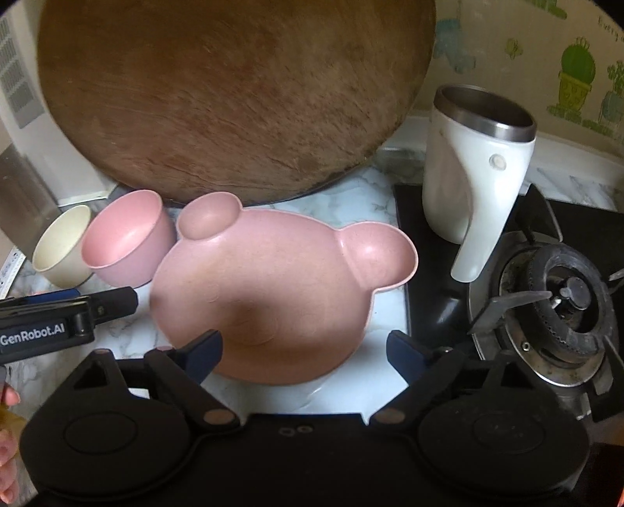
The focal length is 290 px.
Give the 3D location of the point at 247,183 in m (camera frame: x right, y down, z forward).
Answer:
(-0.062, -0.090, 0.307)

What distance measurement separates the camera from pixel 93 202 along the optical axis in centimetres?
31.9

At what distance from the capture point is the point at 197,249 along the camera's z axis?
283 millimetres

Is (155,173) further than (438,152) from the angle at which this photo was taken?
Yes

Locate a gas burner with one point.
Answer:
(562, 308)

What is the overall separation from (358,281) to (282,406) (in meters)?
0.119

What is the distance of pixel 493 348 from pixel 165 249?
1.053 feet

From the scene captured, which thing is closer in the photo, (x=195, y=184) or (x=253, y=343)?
(x=253, y=343)

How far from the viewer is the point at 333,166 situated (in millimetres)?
289

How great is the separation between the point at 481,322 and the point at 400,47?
0.736 ft

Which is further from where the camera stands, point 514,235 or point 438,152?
point 514,235

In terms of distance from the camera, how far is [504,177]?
156 millimetres

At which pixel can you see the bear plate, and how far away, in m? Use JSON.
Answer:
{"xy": [273, 281], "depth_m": 0.266}

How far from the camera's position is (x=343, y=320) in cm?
22.4

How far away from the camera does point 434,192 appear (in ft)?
0.778

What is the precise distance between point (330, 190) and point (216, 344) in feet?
0.855

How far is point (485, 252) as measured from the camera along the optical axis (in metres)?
0.187

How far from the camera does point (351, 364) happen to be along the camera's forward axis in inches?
8.50

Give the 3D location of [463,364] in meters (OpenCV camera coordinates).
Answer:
(0.050, 0.031, 0.078)
